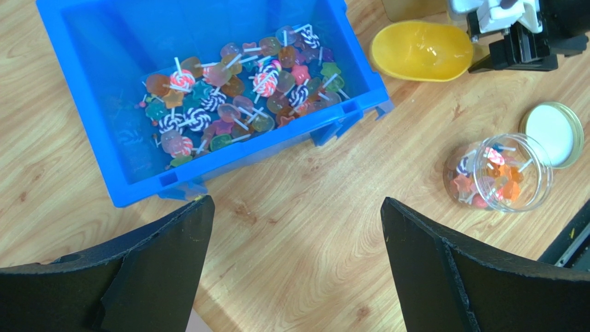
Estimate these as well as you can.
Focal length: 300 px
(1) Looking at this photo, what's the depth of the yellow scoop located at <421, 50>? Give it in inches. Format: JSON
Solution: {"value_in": 13}
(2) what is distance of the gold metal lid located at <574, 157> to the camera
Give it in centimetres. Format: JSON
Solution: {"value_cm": 38}
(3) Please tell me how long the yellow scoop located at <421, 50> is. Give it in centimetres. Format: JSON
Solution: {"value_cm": 11}
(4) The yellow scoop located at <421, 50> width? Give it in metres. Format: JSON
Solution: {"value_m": 0.06}
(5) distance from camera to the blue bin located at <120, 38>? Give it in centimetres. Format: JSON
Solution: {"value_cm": 25}
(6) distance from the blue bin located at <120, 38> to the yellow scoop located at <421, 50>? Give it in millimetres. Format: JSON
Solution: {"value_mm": 300}
